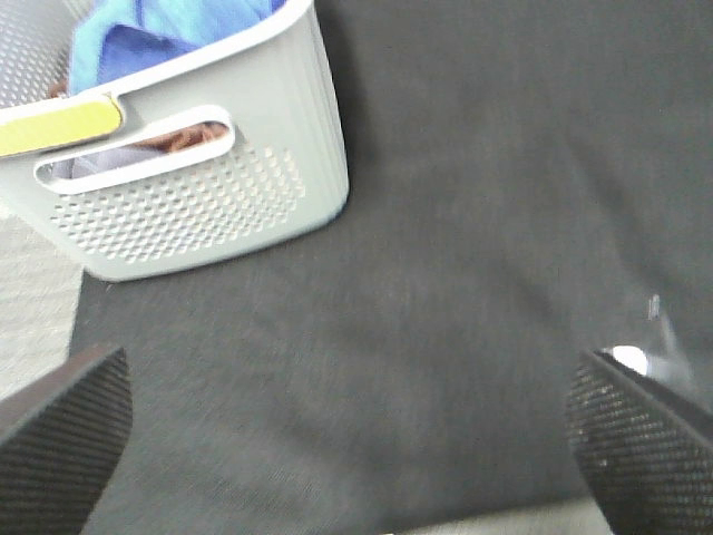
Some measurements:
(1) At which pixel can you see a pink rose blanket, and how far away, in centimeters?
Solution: No pink rose blanket in view, so I can't say.
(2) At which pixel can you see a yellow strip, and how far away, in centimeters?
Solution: 56,125, 30 cm
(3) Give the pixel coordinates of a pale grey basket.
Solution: 202,190
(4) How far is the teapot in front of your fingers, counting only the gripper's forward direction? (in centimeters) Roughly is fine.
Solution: I don't see any teapot in this image.
